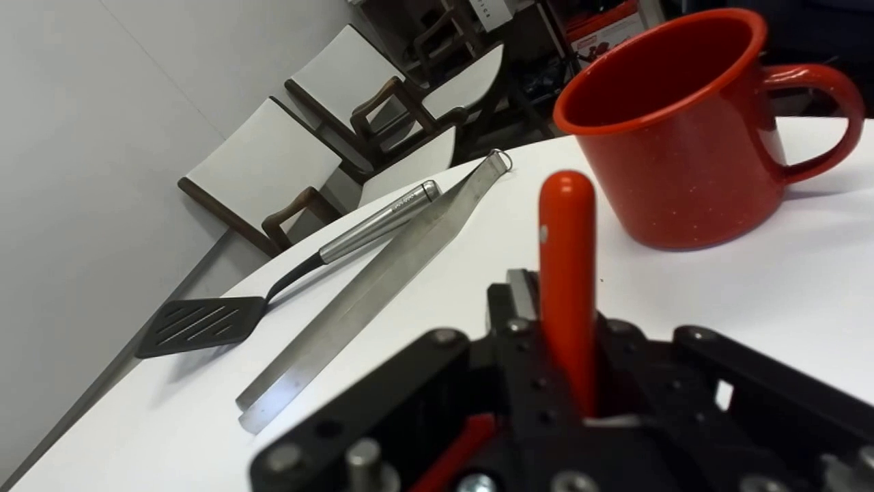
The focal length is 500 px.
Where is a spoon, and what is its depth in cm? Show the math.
Location: (567, 259)
Edge pixels: (540, 293), (595, 293)
Apparent size = 595 − 540 = 55 px
True size ≈ 1.3 cm
Depth = focal length × true size ÷ apparent size = 500 × 1.3 ÷ 55 = 11.8 cm
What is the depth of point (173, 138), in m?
1.492
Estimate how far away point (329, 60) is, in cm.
201.3
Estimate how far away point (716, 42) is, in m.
0.231
